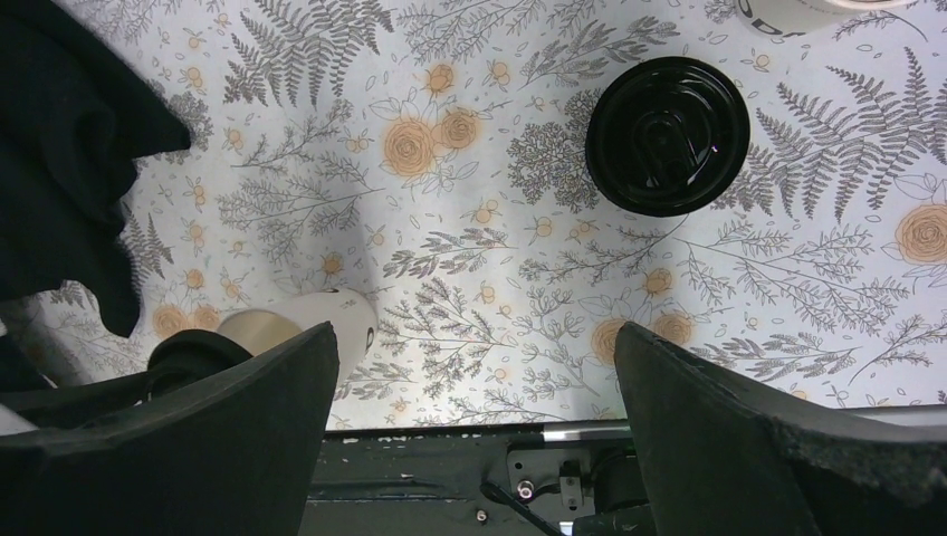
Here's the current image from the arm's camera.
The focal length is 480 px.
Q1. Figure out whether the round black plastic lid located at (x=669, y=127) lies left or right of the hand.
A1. right

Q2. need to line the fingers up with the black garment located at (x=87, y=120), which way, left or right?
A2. left

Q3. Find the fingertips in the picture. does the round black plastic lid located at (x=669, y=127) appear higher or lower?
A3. higher

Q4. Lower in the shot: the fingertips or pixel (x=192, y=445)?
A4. pixel (x=192, y=445)

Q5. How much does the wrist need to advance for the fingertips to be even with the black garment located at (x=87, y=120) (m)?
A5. around 0.244 m

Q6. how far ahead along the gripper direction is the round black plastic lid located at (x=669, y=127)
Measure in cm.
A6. around 16.7 cm

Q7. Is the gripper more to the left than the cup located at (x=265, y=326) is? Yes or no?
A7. no

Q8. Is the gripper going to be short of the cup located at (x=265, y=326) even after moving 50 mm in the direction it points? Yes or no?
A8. yes

